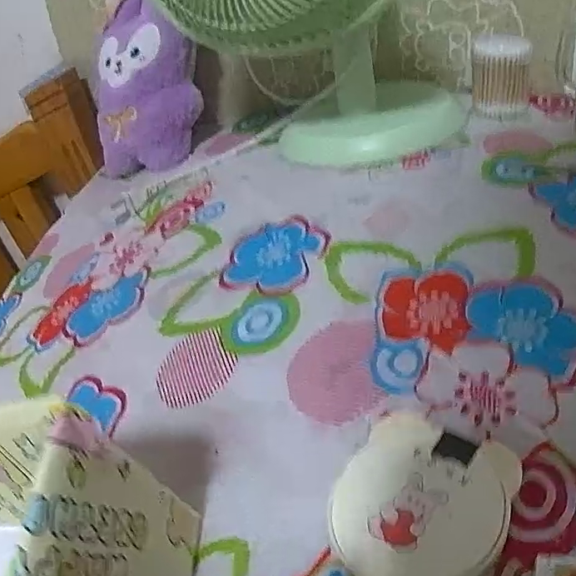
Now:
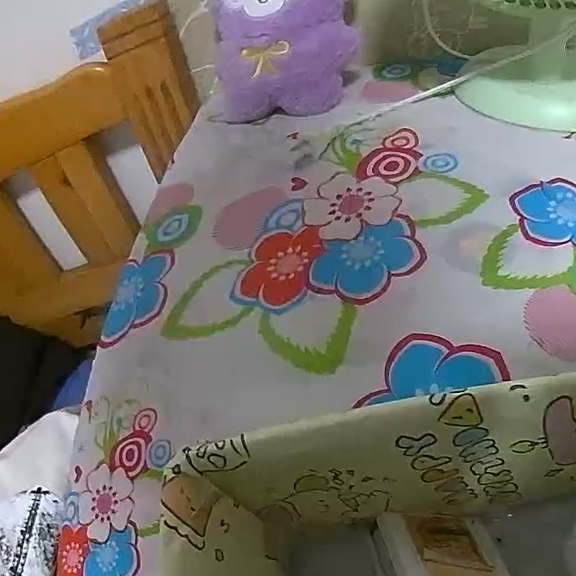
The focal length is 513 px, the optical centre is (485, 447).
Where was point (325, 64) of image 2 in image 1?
[166, 124]
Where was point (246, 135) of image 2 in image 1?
[115, 190]
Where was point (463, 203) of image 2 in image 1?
[196, 251]
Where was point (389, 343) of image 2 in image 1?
[72, 382]
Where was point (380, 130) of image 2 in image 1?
[194, 183]
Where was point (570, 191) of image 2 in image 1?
[295, 229]
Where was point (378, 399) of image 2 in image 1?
hidden
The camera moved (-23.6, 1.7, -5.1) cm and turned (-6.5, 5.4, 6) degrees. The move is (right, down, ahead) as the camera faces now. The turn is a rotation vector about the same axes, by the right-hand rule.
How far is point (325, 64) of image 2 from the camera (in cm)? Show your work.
In image 1: (166, 124)
Lens distortion: too large to triangulate
Depth: about 33.5 cm
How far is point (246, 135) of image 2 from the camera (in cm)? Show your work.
In image 1: (115, 190)
Lens distortion: too large to triangulate
Depth: about 36.0 cm
